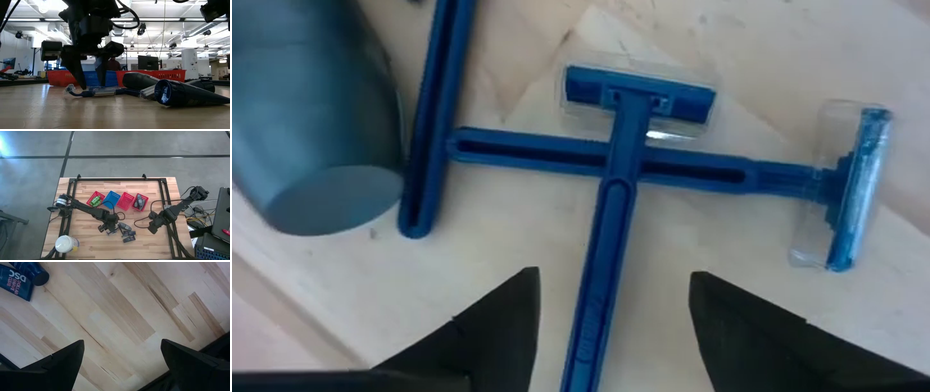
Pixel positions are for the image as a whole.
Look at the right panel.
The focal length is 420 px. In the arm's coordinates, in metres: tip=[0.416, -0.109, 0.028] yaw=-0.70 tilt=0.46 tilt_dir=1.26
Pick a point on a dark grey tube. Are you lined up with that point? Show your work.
Dark grey tube: pixel (293, 108)
Spot straight below the gripper: (620, 282)
Gap right in the picture ≈ -0.084 m
Gap up in the picture ≈ 0.047 m
Picture right, in the arm's axes = (cos(yaw), sin(yaw)) = (cos(-0.70), sin(-0.70)) = (0.765, -0.644)
Picture up, in the arm's axes = (-sin(yaw), cos(yaw)) = (0.644, 0.765)
Move = gap right × picture right + gap up × picture up = -0.084 × (0.765, -0.644) + 0.047 × (0.644, 0.765) = (-0.034, 0.090) m
Target = tip + move = (0.416, -0.109) + (-0.034, 0.090) = (0.382, -0.019) m
Length of the move = √((-0.034)² + 0.090²) = 0.096 m
Lined up (within 0.02 m)? 0.096 ≥ 0.02, so no
